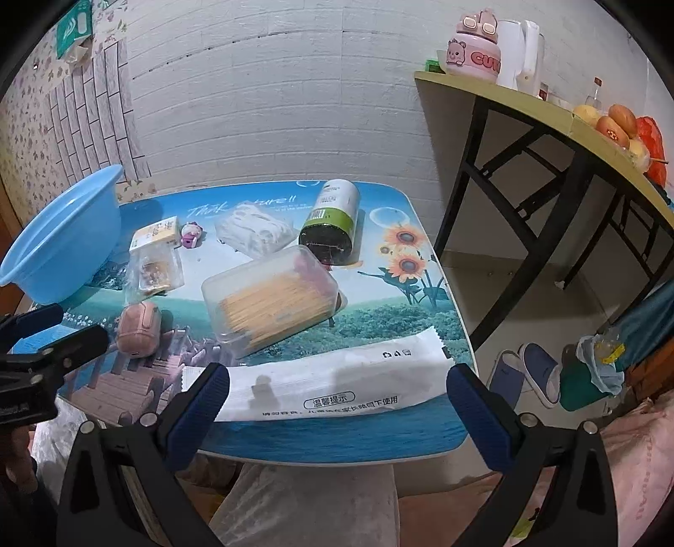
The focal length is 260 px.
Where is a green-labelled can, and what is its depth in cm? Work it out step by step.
Position in the image: (328, 230)
Edges: (311, 212), (355, 230)
Apparent size = sqrt((355 - 311)^2 + (230 - 212)^2) = 48 px
Real size: about 4.2 cm
Distance = focal length * real size / apparent size = 260 * 4.2 / 48 = 22.8 cm
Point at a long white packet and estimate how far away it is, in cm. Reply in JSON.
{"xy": [399, 373], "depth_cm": 15.3}
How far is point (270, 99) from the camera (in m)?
0.572
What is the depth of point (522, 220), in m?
0.403
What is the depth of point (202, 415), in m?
0.076
